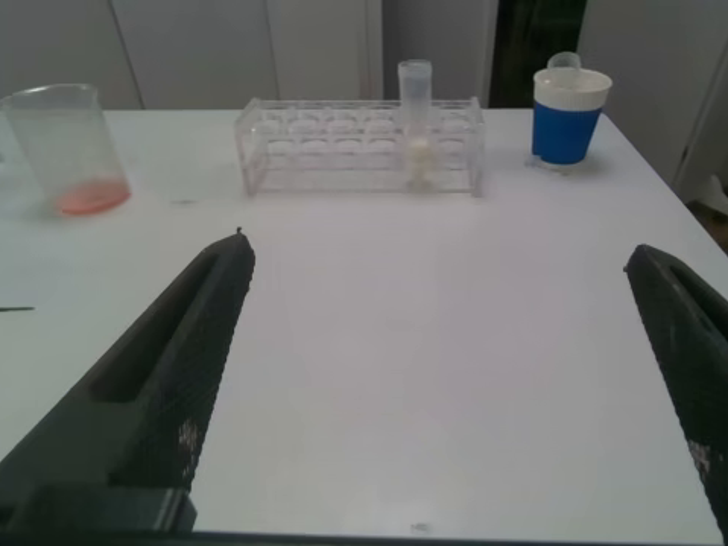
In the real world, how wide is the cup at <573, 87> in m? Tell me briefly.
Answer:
My estimate is 0.069 metres.
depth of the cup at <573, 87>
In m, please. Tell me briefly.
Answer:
It's about 0.507 metres away.
